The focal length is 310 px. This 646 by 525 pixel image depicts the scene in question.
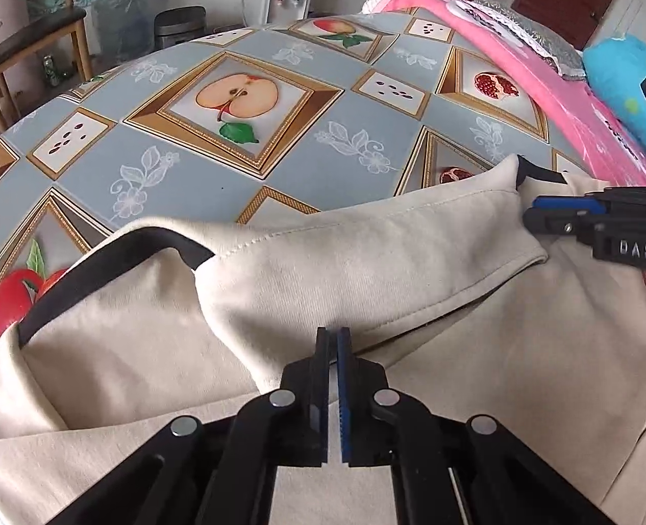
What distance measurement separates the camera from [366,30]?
341mm

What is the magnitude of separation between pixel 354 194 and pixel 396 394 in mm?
133

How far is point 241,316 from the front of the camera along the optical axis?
0.370ft

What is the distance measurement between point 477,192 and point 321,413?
156 millimetres

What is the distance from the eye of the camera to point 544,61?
0.440 metres

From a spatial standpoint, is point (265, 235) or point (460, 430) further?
point (265, 235)

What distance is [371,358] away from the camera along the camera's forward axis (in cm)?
12.4

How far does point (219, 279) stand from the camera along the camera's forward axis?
0.113 metres

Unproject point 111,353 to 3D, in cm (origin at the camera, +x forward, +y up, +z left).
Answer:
(10.9, -3.9, 9.1)

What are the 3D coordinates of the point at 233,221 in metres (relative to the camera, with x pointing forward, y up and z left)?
(0.162, 0.022, 0.048)

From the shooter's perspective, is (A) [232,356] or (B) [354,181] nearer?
(A) [232,356]

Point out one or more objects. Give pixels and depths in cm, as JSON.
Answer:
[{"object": "table", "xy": [277, 166], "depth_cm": 18.7}]

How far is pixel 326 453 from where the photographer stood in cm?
7.0

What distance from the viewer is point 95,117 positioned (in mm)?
188

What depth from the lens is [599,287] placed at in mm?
166

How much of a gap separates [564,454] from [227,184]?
254 mm

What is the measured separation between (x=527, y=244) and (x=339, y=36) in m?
0.321
